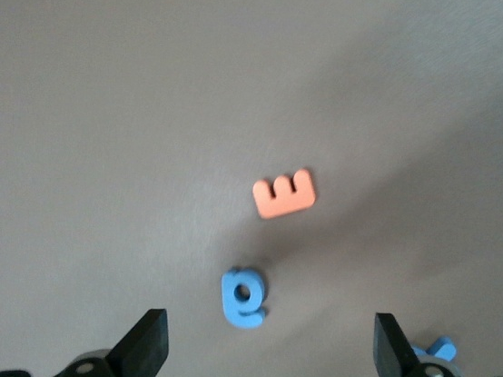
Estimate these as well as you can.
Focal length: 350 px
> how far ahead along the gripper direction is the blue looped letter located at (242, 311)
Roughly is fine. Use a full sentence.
Along the tool axis, the blue looped letter located at (242, 311) sits beyond the tool tip by 0.04 meters.
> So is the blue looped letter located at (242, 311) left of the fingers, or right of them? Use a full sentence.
With the gripper as reference, the blue looped letter located at (242, 311) sits to the left.
